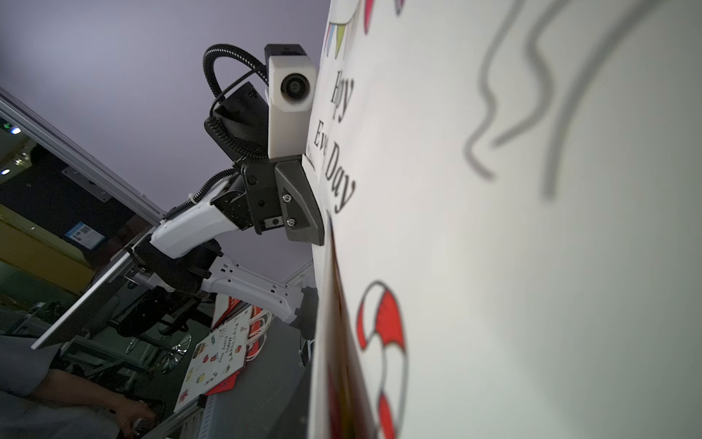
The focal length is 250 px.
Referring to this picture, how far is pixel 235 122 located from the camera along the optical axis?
0.227 meters

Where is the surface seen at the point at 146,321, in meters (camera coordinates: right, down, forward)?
(-1.086, 0.530, 1.288)

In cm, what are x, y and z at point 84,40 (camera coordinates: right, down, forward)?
(-56.0, -33.4, 51.1)

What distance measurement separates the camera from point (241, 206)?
11.86 inches

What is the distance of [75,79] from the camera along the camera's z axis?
53.4 cm

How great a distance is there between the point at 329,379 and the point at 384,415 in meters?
0.018

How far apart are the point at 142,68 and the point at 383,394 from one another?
2.516ft

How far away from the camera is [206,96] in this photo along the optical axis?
1.970 feet

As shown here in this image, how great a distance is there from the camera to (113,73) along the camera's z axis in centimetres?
54.4

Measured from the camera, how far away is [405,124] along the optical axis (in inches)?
2.22

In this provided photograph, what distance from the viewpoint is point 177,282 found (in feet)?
1.408

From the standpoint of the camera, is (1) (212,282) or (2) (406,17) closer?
(2) (406,17)

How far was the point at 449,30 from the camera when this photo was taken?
0.048 metres

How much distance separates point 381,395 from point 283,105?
0.525ft

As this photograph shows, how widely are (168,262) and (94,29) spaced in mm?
497

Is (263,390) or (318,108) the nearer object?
(318,108)

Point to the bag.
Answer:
[493, 266]

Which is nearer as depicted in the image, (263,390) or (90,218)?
(263,390)
